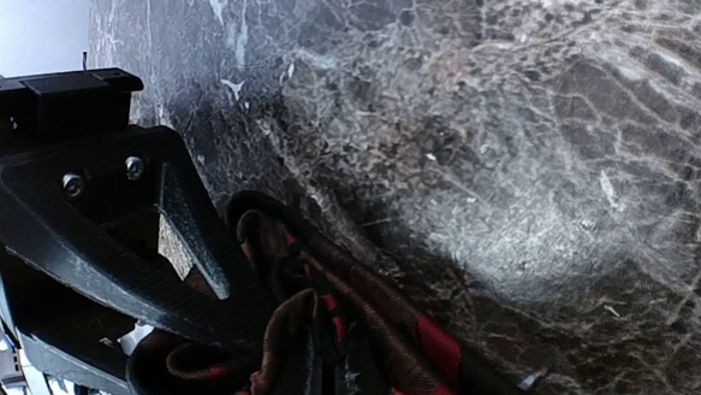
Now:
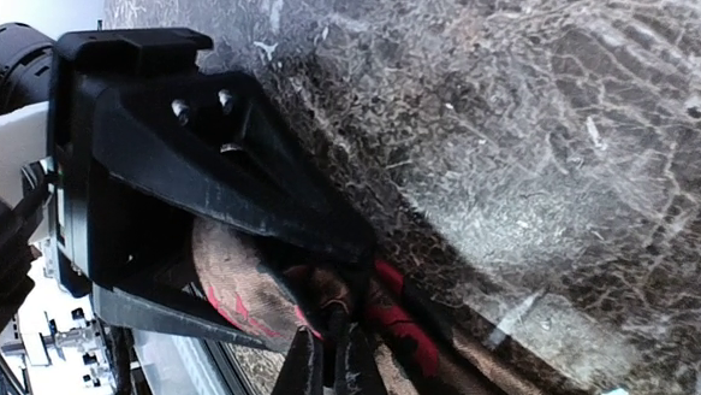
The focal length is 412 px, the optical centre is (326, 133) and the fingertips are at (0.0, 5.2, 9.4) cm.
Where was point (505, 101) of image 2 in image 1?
[498, 152]
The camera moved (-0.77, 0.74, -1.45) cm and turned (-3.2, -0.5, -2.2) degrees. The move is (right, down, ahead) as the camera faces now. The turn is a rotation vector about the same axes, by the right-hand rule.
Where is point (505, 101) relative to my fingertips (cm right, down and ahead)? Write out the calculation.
Match in image 1: (498, 152)
Lens distortion: too large to triangulate
Estimated depth ≈ 8.1 cm
Right of the camera ≈ 3.7 cm
Down from the camera ≈ -0.7 cm
Offset = (right, down, depth) - fingertips = (3.7, -0.7, 8.1) - (0.0, 5.2, 9.4) = (3.7, -5.9, -1.3) cm
Is that point where the fingertips would close? no
